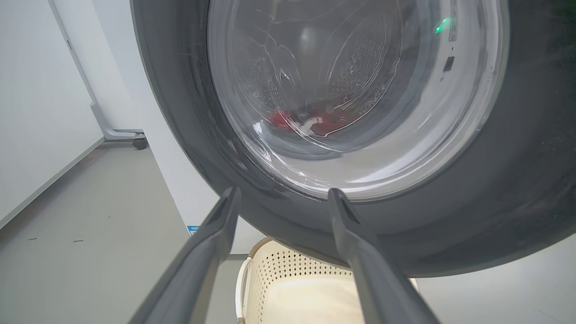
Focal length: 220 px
In the real scene, the point at (116, 76) and the point at (128, 79) are separated by 77 centimetres, point to point.
Between the point at (128, 79) and the point at (116, 76), the greater distance from the camera belongs to the point at (116, 76).
The point at (135, 94) has a depth from the camera of 30 centimetres.
